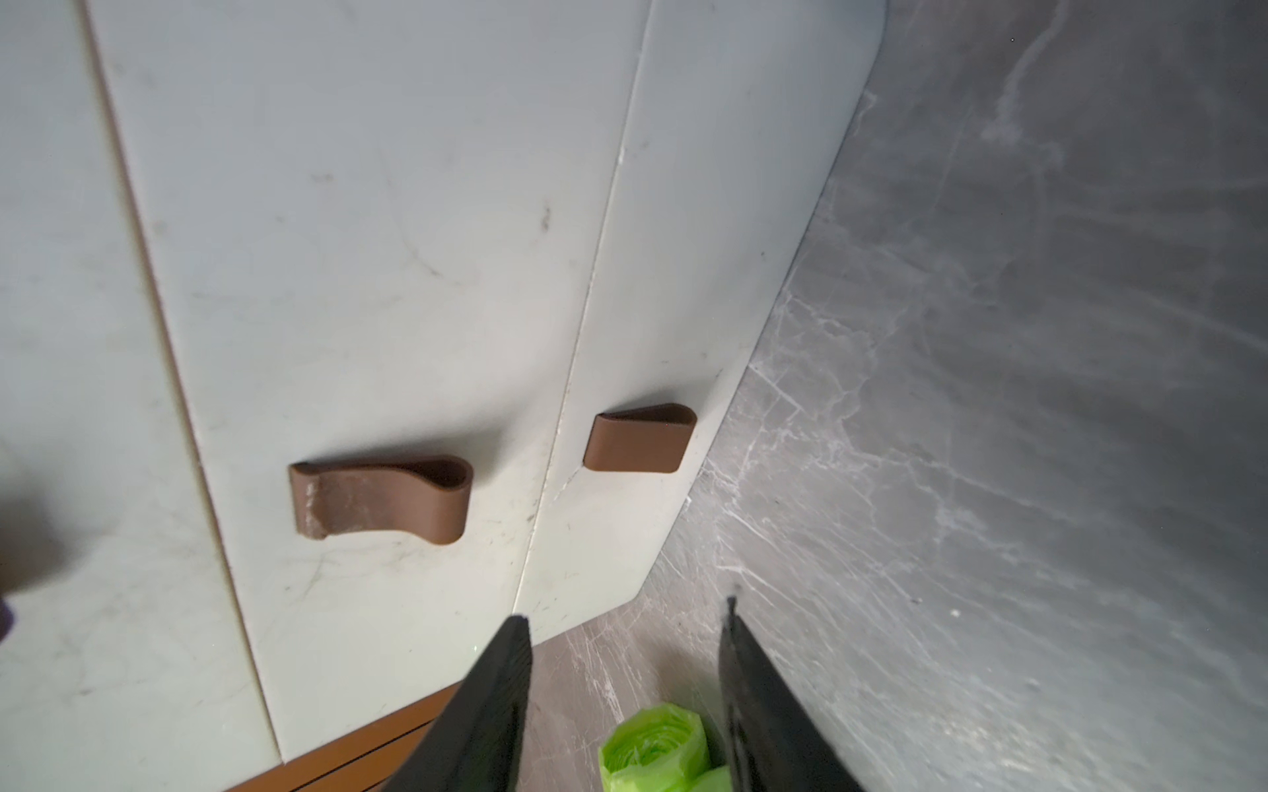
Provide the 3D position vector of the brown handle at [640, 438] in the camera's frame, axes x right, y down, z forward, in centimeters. (0.6, 1.5, 14.8)
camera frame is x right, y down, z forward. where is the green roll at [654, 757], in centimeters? (1.4, 14.9, 19.2)
